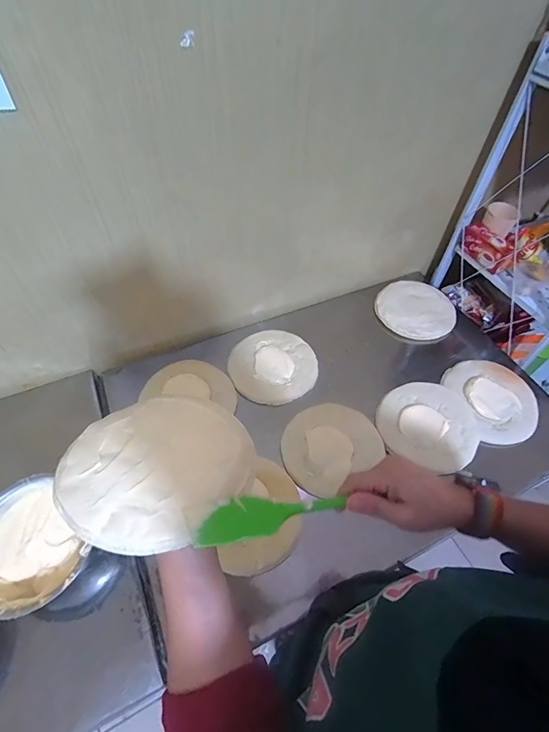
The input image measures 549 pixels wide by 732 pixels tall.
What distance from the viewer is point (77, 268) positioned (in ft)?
2.11

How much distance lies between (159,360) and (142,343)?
53 mm

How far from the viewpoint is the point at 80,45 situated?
0.44m

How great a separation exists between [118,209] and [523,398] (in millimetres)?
866

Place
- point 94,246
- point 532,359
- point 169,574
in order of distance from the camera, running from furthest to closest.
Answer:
point 532,359, point 94,246, point 169,574

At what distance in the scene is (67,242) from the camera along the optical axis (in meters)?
0.60

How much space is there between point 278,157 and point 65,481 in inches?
24.23

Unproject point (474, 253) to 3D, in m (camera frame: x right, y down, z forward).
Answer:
(0.491, -0.276, 0.906)

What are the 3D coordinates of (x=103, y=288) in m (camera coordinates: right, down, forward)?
(-0.318, -0.144, 0.686)

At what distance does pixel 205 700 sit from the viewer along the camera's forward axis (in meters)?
0.30

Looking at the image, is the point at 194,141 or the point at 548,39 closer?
the point at 194,141

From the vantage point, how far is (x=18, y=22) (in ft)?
1.33

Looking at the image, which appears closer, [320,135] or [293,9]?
[293,9]

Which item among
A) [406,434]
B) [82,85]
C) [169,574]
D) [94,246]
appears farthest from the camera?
[406,434]

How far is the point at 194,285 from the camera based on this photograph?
771mm

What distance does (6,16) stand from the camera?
0.40 metres

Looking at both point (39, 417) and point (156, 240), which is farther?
point (39, 417)

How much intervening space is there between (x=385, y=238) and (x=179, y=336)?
0.57m

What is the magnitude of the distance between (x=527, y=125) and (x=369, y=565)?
2.914 feet

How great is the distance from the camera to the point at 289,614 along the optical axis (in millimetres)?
560

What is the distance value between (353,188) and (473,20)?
0.33 metres

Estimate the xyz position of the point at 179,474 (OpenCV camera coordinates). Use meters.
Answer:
(-0.089, 0.103, 0.348)

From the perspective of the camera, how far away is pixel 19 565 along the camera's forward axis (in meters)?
0.58
